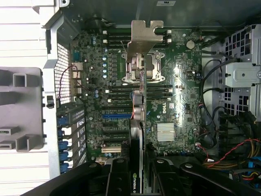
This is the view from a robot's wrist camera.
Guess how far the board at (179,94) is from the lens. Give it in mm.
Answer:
390 mm
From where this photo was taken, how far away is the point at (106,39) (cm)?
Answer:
36.8 cm
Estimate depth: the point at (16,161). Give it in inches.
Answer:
16.3 in
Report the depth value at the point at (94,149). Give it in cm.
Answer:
39.6 cm
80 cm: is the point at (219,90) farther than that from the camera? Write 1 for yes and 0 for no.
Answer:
0
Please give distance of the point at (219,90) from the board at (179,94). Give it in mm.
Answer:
106 mm
